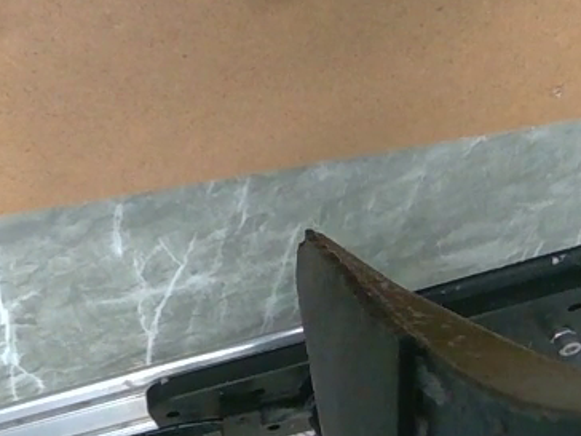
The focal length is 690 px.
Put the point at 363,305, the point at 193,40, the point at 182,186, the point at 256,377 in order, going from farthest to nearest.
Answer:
1. the point at 256,377
2. the point at 182,186
3. the point at 193,40
4. the point at 363,305

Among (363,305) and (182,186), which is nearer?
(363,305)

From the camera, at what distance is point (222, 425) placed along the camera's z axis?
1.119 feet

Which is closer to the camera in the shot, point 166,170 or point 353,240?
point 166,170

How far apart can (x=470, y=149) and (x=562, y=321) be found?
129 mm

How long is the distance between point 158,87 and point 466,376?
0.13 meters

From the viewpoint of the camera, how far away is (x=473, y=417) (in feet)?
0.23

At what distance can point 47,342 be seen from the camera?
271 millimetres

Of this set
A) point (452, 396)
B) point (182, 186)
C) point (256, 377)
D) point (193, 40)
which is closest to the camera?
point (452, 396)

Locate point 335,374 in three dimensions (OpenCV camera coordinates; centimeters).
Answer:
(0.7, 2.6, 12.0)

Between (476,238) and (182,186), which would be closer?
(182,186)

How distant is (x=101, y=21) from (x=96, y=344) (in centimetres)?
15.6

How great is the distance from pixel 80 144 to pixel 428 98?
0.346ft

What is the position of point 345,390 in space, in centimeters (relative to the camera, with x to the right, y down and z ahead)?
(0.8, 2.7, 11.4)

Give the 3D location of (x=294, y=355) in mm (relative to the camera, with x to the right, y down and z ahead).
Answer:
(0, 59, 311)

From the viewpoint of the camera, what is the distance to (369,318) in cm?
10.1

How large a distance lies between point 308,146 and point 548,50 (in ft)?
0.24

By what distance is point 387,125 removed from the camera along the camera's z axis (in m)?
0.22

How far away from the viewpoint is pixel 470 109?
224 millimetres

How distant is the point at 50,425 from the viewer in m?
0.32

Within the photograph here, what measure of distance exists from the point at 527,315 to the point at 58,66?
23.4cm

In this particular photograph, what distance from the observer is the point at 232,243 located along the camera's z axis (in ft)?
0.82

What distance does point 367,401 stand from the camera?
0.339ft
